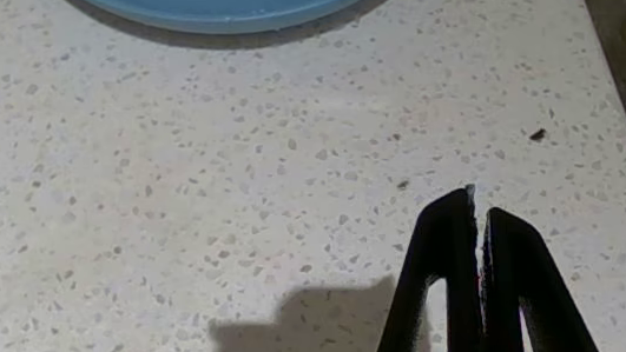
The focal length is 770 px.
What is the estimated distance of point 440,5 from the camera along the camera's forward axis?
335 millimetres

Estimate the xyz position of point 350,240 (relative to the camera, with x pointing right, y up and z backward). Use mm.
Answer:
(15, -24, -281)

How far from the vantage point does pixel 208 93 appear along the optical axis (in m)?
0.318

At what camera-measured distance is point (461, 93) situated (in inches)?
12.26

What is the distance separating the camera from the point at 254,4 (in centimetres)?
33.5

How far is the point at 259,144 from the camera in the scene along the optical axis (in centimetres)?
30.5

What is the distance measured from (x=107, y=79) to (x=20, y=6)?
0.183ft

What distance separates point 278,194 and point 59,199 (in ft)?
0.267

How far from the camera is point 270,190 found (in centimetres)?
29.4

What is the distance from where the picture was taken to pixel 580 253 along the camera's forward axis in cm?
27.2

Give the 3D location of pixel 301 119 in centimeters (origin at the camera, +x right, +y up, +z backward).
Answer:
(-0.3, 2.2, -31.0)

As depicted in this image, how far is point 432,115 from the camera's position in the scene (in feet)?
1.007

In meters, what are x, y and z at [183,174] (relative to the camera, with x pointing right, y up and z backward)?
(-0.048, 0.000, -0.300)

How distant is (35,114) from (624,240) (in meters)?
0.232

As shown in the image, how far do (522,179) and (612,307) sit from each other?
6.0 cm

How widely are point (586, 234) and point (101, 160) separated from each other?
7.31 inches

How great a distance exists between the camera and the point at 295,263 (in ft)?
0.913

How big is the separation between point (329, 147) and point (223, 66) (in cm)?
5.9
